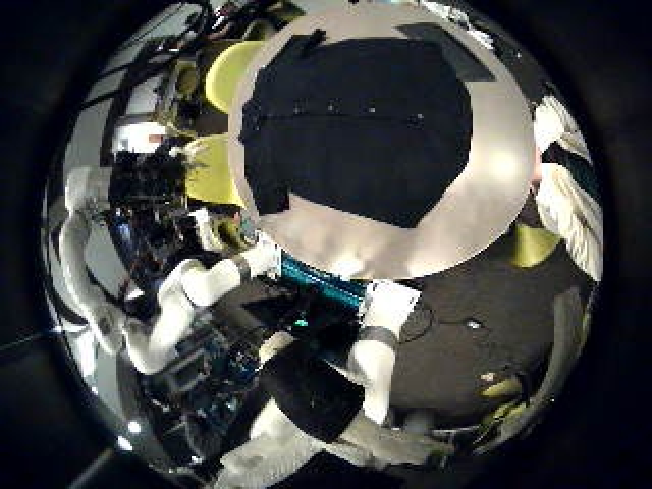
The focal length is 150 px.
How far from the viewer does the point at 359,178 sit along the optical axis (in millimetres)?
285

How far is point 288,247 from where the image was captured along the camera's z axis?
44.2 centimetres

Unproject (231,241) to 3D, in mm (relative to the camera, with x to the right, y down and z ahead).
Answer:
(-1102, 10, 1724)

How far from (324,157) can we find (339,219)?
0.454 feet

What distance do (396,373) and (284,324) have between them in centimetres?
183.9

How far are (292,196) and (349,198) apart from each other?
0.158m

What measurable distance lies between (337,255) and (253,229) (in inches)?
51.86

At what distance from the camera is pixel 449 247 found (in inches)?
9.27

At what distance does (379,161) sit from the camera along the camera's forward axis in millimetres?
256

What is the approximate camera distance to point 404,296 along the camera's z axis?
0.353 m

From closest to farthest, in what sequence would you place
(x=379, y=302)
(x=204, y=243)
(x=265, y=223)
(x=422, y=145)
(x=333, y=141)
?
(x=422, y=145), (x=333, y=141), (x=379, y=302), (x=265, y=223), (x=204, y=243)

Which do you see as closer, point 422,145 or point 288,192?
point 422,145

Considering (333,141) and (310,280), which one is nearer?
(333,141)

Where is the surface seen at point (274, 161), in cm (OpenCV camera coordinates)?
(-12.6, -21.1, 37.6)

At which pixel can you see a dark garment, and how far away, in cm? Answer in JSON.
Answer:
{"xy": [363, 127], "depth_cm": 24.8}

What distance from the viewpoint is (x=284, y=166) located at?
364mm

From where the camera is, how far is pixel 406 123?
0.210m

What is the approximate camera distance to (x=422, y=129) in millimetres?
199
